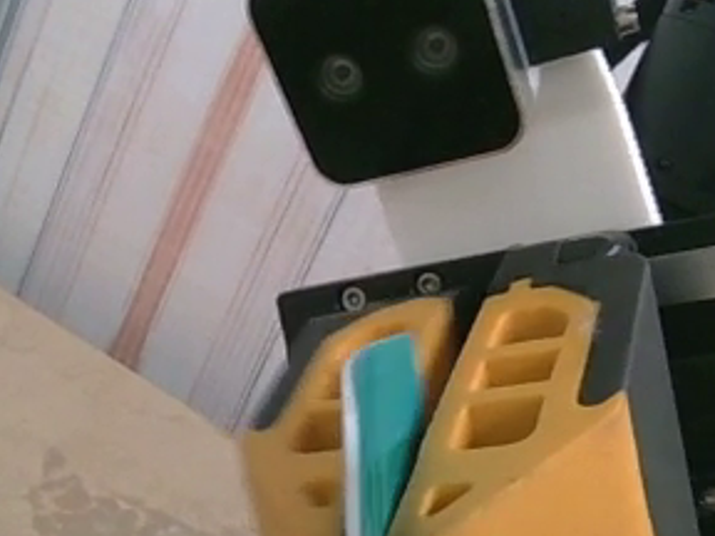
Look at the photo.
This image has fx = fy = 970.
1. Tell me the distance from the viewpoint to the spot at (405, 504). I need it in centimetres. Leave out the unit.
11.6
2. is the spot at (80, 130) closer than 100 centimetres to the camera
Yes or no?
Yes.
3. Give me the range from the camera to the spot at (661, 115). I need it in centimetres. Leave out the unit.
23.4
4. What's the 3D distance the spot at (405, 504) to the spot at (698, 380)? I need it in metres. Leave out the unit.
0.076
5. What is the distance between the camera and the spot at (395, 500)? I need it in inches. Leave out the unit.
4.7
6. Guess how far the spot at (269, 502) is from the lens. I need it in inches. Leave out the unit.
5.0
